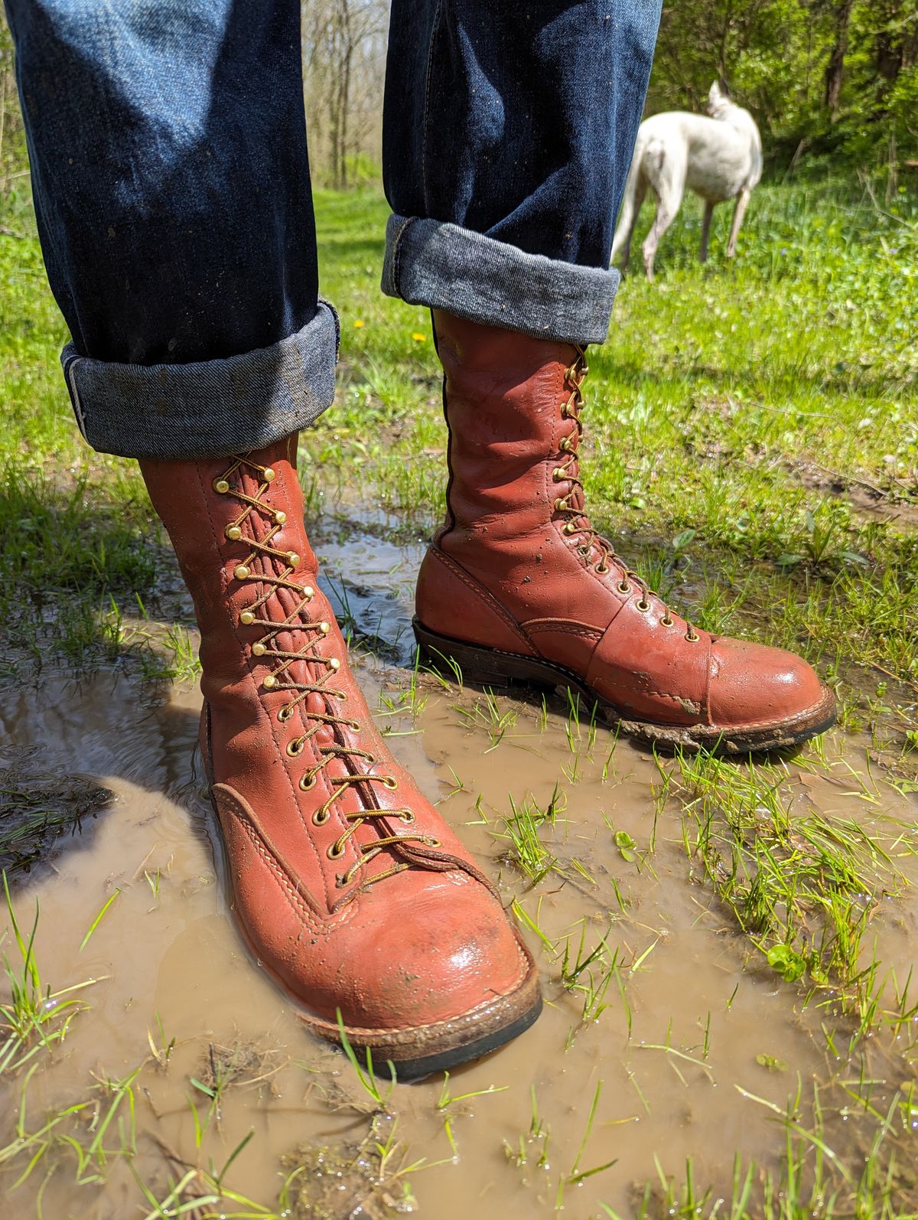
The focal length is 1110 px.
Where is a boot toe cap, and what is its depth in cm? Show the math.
Position in the image: (434, 958)
Opposite edges: (342, 1006), (505, 919)
Apparent size = sqrt((505 - 342)^2 + (1006 - 919)^2) = 185 px
Physical size: about 10.1 cm
Depth = focal length * physical size / apparent size = 1110 * 10.1 / 185 = 60.6 cm
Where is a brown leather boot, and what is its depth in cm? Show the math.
Position in the image: (327, 793)
Opposite edges: (190, 466), (444, 1066)
Apparent size = sqrt((444 - 190)^2 + (1066 - 466)^2) = 652 px
Physical size: about 40.0 cm
Depth = focal length * physical size / apparent size = 1110 * 40.0 / 652 = 68.1 cm
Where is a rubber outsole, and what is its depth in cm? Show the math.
Position in the image: (642, 731)
Opposite edges: (423, 650), (818, 735)
Apparent size = sqrt((818 - 423)^2 + (735 - 650)^2) = 404 px
Physical size: about 31.7 cm
Depth = focal length * physical size / apparent size = 1110 * 31.7 / 404 = 87.1 cm
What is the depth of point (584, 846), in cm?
74.9
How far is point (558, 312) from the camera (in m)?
0.789
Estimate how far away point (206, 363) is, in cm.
65.0
